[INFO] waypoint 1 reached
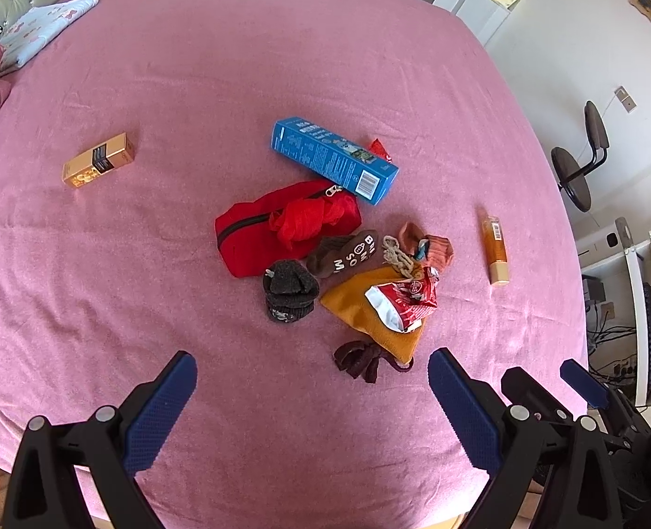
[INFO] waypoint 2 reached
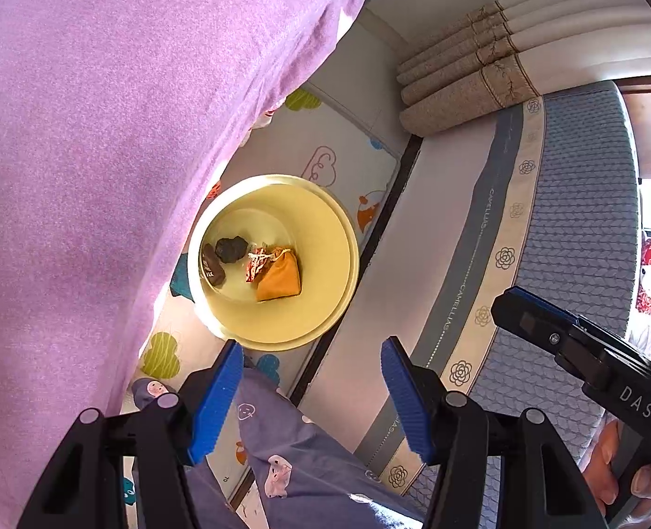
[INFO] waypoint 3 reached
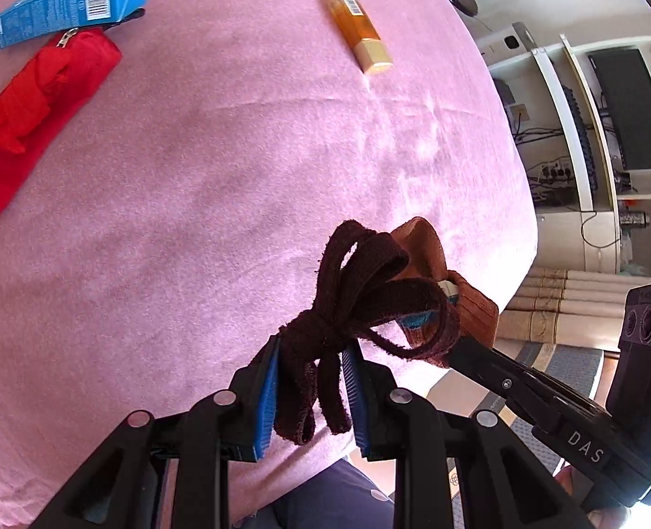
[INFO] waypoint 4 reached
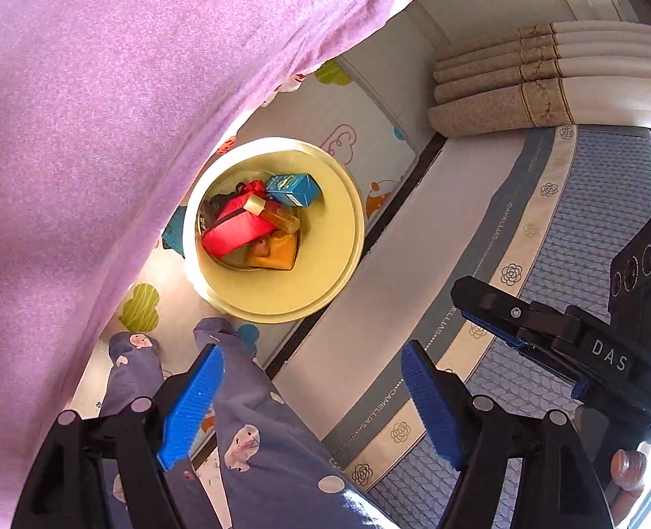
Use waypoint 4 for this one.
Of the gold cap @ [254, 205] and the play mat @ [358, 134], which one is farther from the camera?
The play mat.
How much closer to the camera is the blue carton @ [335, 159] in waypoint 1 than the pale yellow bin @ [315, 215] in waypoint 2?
19.7 cm.
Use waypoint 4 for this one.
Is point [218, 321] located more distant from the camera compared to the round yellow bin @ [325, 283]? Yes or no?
Yes.
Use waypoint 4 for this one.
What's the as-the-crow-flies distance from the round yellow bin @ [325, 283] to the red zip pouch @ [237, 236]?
Roughly 21.8 cm.
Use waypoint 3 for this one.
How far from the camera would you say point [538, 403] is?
Roughly 8.6 cm.
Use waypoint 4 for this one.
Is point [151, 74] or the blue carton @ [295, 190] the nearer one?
Point [151, 74].
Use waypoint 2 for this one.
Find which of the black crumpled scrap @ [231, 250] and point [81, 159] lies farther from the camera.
The black crumpled scrap @ [231, 250].
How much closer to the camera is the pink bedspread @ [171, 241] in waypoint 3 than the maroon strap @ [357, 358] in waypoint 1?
13.0 cm.
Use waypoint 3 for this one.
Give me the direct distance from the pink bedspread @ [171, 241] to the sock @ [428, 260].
Roughly 17.3 cm.
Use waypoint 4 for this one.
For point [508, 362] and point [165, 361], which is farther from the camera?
Point [165, 361].
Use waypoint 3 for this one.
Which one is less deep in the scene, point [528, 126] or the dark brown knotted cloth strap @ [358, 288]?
The dark brown knotted cloth strap @ [358, 288].
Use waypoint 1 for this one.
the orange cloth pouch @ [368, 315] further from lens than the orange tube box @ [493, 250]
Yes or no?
No.
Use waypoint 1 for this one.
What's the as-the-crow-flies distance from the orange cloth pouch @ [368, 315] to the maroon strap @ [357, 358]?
Roughly 5.3 cm.
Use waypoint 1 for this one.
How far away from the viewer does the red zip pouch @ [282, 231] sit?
Roughly 31.9 cm.
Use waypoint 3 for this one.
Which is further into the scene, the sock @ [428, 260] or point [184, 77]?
Point [184, 77].
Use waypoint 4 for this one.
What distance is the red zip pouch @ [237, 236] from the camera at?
Roughly 57.6 cm.
